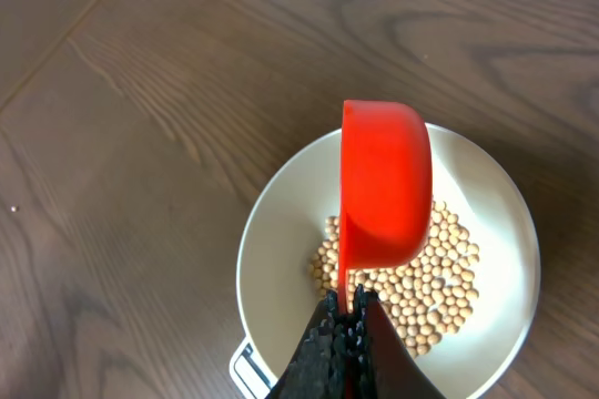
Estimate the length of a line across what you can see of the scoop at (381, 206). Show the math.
Real size ≈ 2.5 cm
Edges: (340, 206), (429, 208)
Size in the image = √((429 - 340)² + (208 - 206)²) = 89 px
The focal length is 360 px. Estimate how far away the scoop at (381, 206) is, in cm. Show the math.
Depth = focal length × real size / size in the image = 360 × 2.5 / 89 = 10.1 cm
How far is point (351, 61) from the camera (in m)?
0.389
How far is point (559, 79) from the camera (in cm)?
29.8
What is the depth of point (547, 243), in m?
0.258
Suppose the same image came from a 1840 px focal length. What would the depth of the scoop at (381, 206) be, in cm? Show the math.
Depth = focal length × real size / size in the image = 1840 × 2.5 / 89 = 51.7 cm
